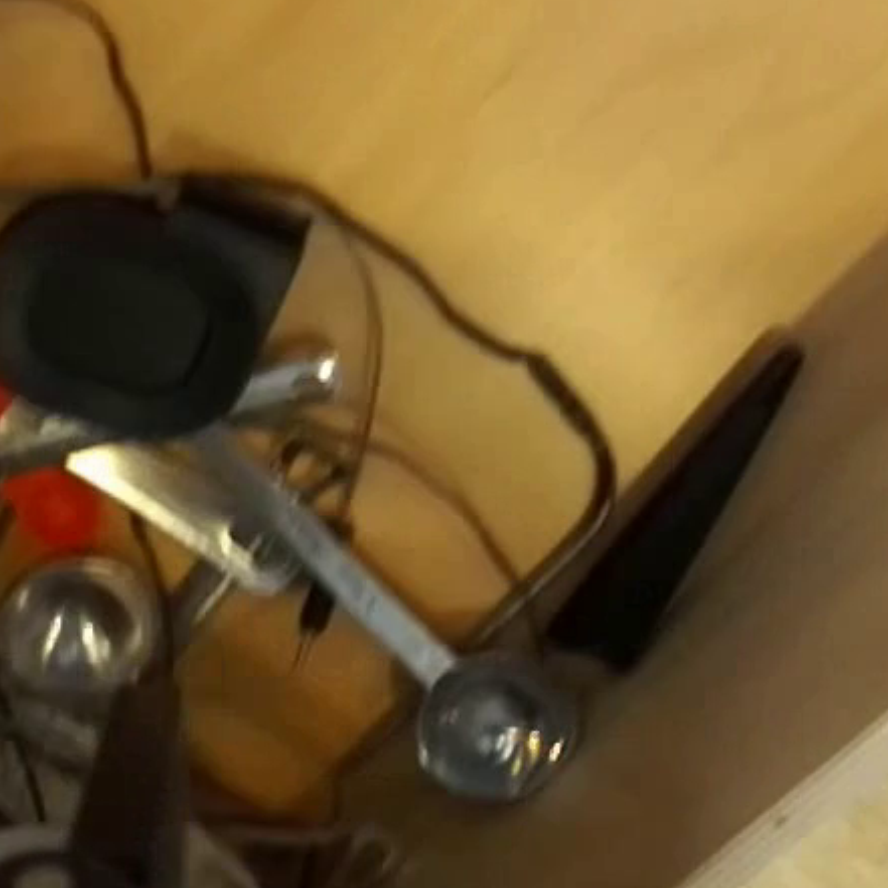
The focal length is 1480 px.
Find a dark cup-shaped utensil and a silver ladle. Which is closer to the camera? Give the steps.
Dark cup-shaped utensil: pixel (113, 315), depth ≈ 30.7 cm
Silver ladle: pixel (500, 725), depth ≈ 37.3 cm
Comparison: 30.7 < 37.3
Closer: dark cup-shaped utensil
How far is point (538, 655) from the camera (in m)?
0.380
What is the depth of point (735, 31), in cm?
30.3
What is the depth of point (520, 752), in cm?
37.3
